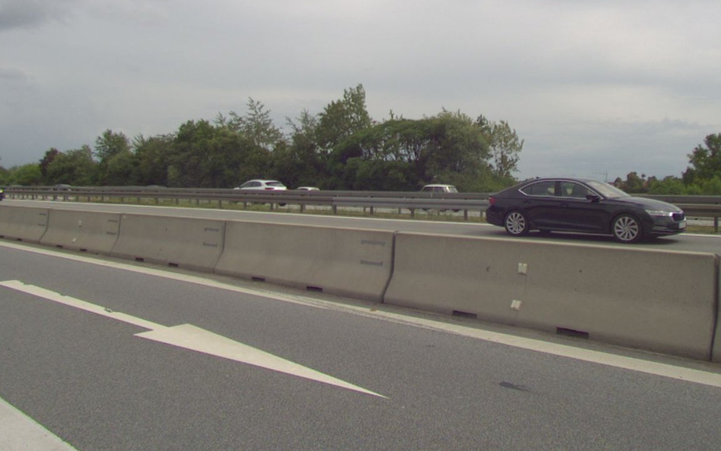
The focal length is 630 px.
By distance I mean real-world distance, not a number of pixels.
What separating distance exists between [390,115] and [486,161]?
12492mm

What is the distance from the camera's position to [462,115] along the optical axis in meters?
60.1

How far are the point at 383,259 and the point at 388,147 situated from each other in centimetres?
4867

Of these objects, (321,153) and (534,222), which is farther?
(321,153)

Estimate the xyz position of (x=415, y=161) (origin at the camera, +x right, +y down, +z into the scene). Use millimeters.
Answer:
(5273, -5962, 59176)

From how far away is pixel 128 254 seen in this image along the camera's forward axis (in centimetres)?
1169

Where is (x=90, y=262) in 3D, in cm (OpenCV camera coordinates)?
(-491, 63, 1156)

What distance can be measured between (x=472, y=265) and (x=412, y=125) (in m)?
51.7

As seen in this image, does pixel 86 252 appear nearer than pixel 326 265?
No

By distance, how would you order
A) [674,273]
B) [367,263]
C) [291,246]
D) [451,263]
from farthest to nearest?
[291,246] → [367,263] → [451,263] → [674,273]

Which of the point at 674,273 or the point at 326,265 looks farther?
the point at 326,265

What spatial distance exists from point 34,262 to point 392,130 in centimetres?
4905

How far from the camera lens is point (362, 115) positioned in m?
65.4

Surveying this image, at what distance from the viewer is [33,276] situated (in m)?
9.89

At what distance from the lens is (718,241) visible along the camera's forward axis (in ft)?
45.3

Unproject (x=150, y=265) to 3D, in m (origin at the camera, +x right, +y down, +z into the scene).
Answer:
(-3.64, 0.66, 11.00)

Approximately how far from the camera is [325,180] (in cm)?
6340

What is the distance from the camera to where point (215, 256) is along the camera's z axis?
995 centimetres

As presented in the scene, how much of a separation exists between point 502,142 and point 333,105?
18404 mm

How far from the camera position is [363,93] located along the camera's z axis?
67.2m

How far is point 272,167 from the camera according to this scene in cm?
7313

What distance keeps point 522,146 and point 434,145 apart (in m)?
9.81

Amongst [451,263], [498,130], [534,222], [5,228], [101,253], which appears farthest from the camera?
[498,130]
